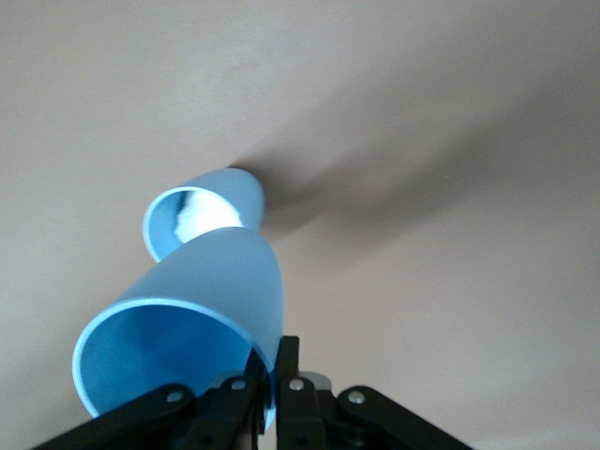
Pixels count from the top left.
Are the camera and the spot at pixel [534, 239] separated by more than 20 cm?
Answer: Yes
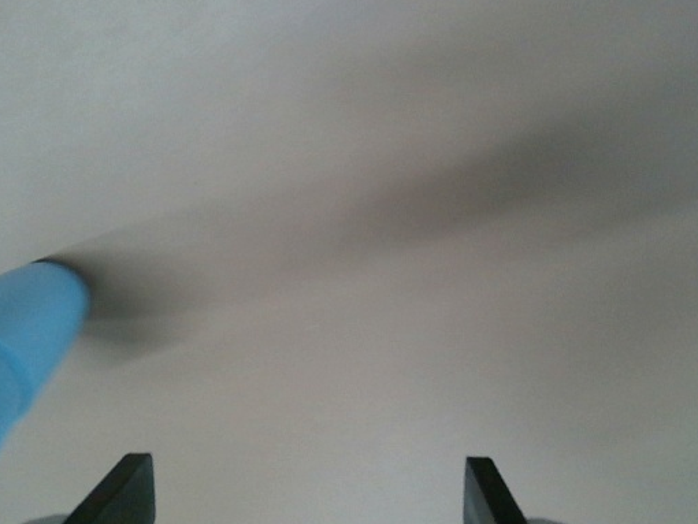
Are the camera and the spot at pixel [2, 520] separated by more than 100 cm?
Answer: No
